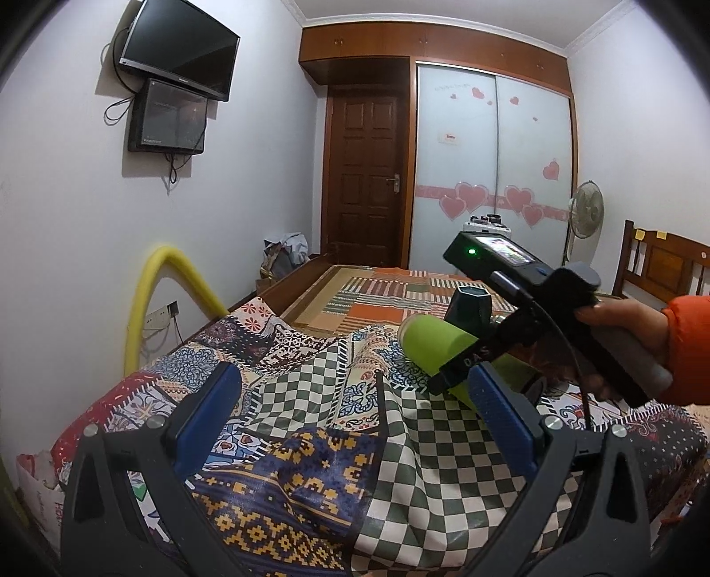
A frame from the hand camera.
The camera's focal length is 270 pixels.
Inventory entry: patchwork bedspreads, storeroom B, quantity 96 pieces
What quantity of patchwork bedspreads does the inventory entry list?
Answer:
The entry lists 96 pieces.
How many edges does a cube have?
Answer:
A cube has 12 edges.
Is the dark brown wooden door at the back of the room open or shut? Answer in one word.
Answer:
Shut
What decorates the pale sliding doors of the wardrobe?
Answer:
They are decorated with pink hearts and a pink horizontal band.
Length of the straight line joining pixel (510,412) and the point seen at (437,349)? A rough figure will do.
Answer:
The distance is about 0.2m.
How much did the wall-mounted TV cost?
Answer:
Can't tell from the photo.
